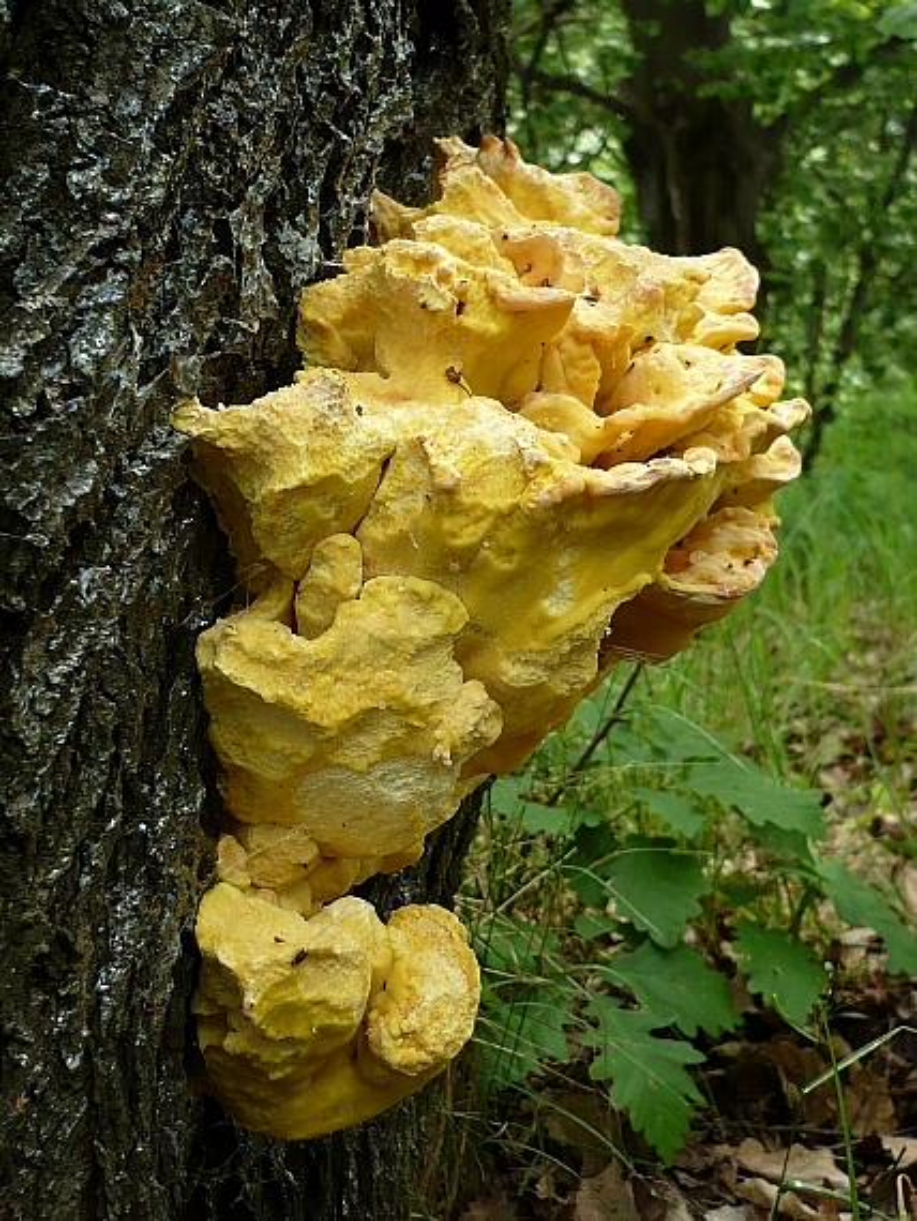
How long is it, the sulphur shelf mushroom near (448, 592)?
43.2 centimeters
Give your best guess for how wide the mushroom cap near (346, 716) is.
12.1 centimeters
Before I do anything, I need to know how wide the sulphur shelf mushroom near (448, 592) is.
21.7 centimeters
Not the pixel distance, the real one: how far is the fallen dry leaf near (791, 1164) from the sulphur shelf mushroom near (448, 592)?
56.7 centimeters
